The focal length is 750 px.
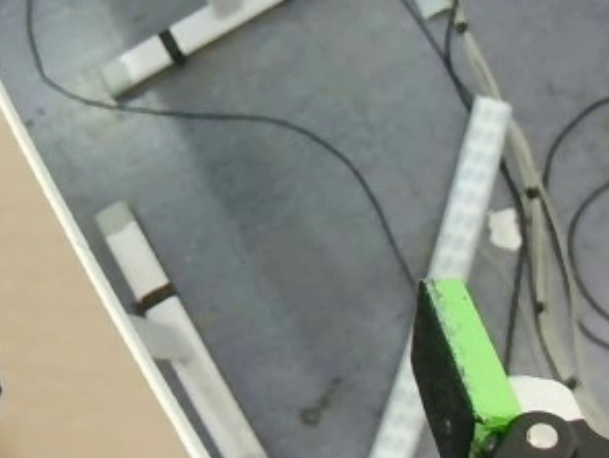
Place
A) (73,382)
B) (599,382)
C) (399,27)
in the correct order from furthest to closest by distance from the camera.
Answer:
(399,27) → (599,382) → (73,382)

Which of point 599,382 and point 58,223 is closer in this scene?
point 58,223

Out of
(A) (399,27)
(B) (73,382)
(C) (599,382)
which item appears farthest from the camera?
(A) (399,27)

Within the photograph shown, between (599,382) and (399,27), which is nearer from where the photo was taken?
(599,382)

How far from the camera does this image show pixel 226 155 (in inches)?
49.34

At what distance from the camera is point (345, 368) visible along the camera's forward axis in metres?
1.183

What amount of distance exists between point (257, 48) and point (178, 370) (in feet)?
1.844

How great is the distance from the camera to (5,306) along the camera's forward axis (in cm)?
31.8

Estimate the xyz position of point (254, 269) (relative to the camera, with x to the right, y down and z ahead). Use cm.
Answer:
(-7.9, 6.6, 121.9)

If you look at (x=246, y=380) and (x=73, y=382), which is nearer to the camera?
(x=73, y=382)

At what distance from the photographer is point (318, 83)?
126.6 cm

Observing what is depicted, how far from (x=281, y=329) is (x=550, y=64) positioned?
2.100ft

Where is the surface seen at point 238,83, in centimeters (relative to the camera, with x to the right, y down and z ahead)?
(-11.2, -24.9, 127.4)

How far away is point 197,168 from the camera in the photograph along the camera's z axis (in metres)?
1.252

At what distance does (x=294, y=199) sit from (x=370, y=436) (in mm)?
403

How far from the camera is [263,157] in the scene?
49.21 inches

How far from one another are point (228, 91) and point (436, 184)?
386 millimetres

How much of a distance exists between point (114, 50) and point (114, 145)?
18.0 centimetres

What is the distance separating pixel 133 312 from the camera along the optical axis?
3.922 ft

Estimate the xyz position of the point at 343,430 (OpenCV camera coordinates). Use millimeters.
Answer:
(66, 318, 1167)

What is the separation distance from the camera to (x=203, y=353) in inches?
46.14

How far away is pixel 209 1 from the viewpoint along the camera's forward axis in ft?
3.953

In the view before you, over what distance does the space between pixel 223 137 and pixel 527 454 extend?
3.911 ft
